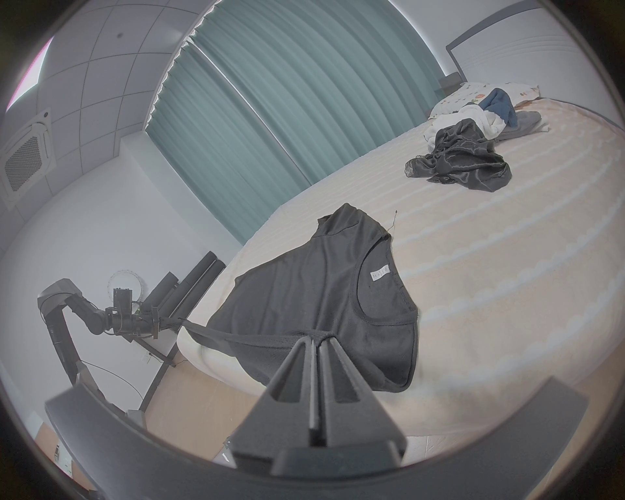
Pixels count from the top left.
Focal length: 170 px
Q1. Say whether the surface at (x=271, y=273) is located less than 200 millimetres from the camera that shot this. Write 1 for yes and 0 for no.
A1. 0

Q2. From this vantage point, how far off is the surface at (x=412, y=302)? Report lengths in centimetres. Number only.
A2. 18.2

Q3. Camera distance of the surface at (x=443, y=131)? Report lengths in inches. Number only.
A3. 12.4

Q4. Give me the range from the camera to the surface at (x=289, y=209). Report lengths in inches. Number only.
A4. 48.1

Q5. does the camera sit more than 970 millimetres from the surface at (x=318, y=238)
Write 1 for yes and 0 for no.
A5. 0

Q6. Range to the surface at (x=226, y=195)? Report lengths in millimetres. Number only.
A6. 2199

